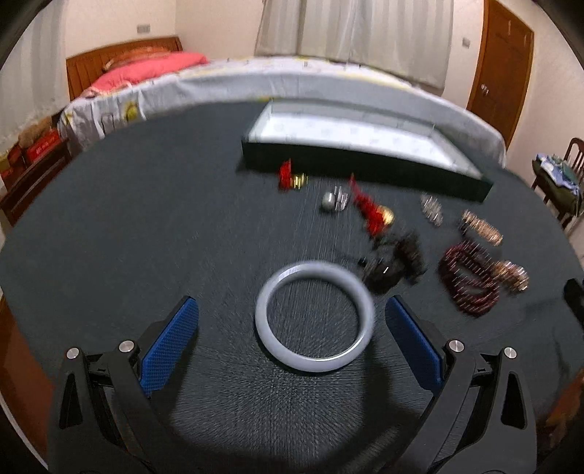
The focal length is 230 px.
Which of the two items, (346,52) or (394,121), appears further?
(346,52)

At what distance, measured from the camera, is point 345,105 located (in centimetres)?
35.9

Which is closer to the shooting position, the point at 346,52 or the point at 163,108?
the point at 163,108

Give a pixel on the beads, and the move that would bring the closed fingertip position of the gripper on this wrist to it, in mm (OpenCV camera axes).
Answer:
(469, 280), offset (148, 3, 12)

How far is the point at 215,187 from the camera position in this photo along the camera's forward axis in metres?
0.213

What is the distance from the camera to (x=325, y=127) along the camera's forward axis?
34.4 cm

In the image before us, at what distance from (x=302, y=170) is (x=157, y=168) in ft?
0.608

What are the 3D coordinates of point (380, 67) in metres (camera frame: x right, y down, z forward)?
(0.742, -1.408, 1.380)

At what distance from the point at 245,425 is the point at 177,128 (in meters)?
0.436

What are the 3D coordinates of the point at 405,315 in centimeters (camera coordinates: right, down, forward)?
(5.1, 3.6, 8.8)

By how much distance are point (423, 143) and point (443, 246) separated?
27.7cm

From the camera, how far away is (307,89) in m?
0.542

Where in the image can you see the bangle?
(314, 315)

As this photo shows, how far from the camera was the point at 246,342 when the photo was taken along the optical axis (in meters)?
0.115

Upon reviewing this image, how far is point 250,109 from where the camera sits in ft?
1.360

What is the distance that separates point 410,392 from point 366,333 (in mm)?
48

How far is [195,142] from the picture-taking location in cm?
29.2

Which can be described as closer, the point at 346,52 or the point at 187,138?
the point at 187,138

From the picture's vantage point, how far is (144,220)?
178 mm
